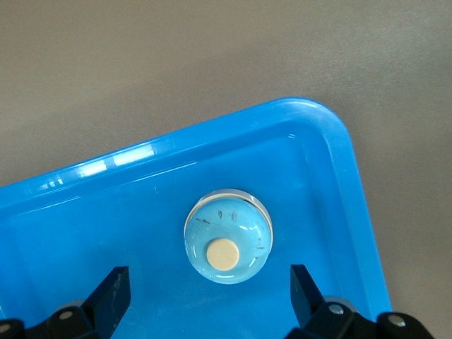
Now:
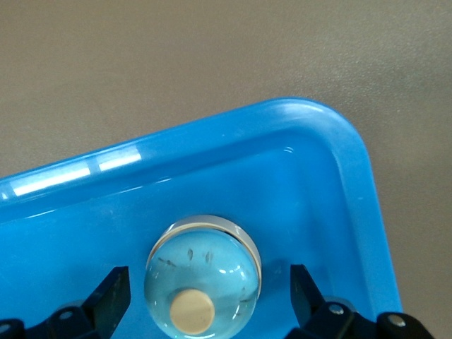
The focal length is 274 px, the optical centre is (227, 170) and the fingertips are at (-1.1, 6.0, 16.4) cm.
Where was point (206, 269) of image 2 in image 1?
[232, 224]
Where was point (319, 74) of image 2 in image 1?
[315, 77]
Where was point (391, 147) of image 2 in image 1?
[372, 133]
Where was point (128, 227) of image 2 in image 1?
[166, 200]
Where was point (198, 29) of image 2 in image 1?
[220, 44]
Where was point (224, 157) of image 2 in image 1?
[241, 143]
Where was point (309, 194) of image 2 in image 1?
[309, 172]
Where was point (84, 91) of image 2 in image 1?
[132, 95]
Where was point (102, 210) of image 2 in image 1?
[142, 189]
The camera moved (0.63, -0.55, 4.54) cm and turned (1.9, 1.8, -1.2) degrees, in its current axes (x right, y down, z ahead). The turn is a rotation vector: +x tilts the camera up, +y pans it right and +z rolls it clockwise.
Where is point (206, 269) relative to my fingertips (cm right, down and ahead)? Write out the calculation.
Same point in image 1: (232, 224)
Lens distortion: small
Corrected for the turn = (232, 224) rotated by (-1.9, -1.8, 1.2) degrees = (222, 234)
Parallax in y = 234 - 269 = -35 px
Pixels from centre = 234 - 170 = 64 px
Depth = (focal length · move down - pixels from centre · move ahead) / parallax = (274 · (-0.55) - 64 · 4.54) / (-35) = (-150.7 - 290.56) / (-35) = -441.26 / (-35) = 12.6 cm
Right of the camera = (x - centre x) · depth / focal length = (206 - 227) · 12.6 / 274 = -1.0 cm
Down from the camera = (y - centre y) · depth / focal length = (269 - 170) · 12.6 / 274 = 4.6 cm
From the fingertips = (right, down, depth) - fingertips = (-1.0, 4.6, 12.6) - (-1.1, 6.0, 16.4) = (0.1, -1.4, -3.8) cm
Between the fingers? no
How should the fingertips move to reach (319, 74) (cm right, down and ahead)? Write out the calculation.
Same point in image 1: (315, 77)
Lens distortion: small, but the shift is too small to rely on once the turn is undone
Depth by eye ≈ 14.5 cm
Right of the camera = (x - centre x) · depth / focal length = (319 - 227) · 14.5 / 274 = 4.9 cm
Down from the camera = (y - centre y) · depth / focal length = (74 - 170) · 14.5 / 274 = -5.1 cm
From the fingertips = (right, down, depth) - fingertips = (4.9, -5.1, 14.5) - (-1.1, 6.0, 16.4) = (6.0, -11.1, -1.9) cm
Between the fingers? no
